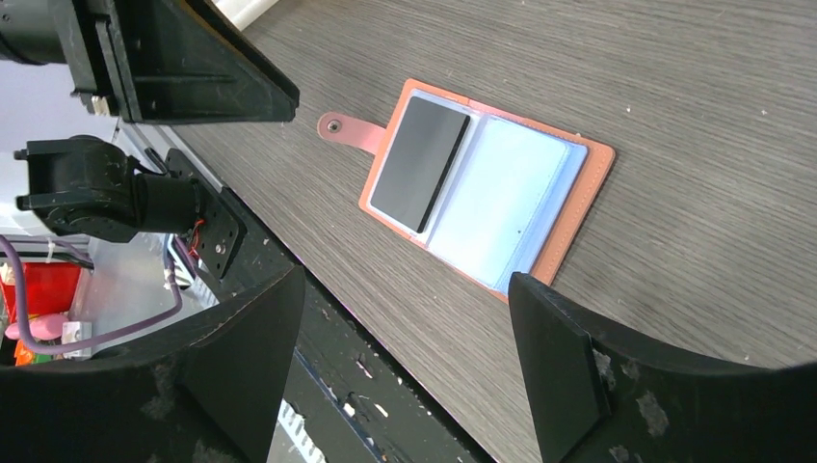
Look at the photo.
The card holder located at 484,182 has a depth from the camera of 259 mm.
In the photo, the card holder located at 484,182 is found to the right of the gripper.
